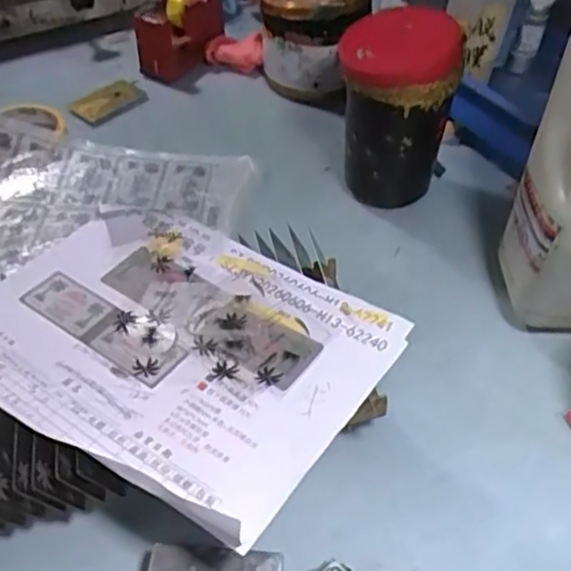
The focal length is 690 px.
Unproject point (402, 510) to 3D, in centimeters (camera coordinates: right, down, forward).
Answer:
(9.0, 17.4, 51.6)

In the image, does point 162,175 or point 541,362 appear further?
point 162,175

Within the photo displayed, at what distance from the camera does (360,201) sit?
76.1 cm

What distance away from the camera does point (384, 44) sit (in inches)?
25.97

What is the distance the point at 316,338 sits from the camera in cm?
51.9

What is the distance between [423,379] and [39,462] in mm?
321

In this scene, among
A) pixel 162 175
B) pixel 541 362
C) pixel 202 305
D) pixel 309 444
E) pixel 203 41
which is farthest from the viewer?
pixel 203 41

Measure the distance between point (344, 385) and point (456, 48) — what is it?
346mm

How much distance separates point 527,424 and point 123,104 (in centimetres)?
65.3

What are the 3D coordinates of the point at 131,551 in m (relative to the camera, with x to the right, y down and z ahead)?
(-0.113, 0.195, 0.499)

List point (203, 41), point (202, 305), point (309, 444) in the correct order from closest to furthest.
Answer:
point (309, 444) → point (202, 305) → point (203, 41)

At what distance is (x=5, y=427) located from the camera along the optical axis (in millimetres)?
490

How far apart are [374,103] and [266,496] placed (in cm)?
39.4

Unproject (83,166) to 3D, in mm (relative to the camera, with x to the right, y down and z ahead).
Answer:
(-235, -138, 829)

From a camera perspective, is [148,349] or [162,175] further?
[162,175]

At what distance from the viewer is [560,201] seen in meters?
0.529

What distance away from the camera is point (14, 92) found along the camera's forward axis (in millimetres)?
1059

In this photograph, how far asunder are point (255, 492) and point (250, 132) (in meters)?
0.541

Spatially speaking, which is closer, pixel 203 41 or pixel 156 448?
pixel 156 448

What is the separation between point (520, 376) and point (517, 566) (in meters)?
0.181

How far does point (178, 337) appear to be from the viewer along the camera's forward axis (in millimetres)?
529

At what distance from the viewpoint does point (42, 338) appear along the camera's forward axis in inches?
21.30

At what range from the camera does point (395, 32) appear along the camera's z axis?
0.654 m
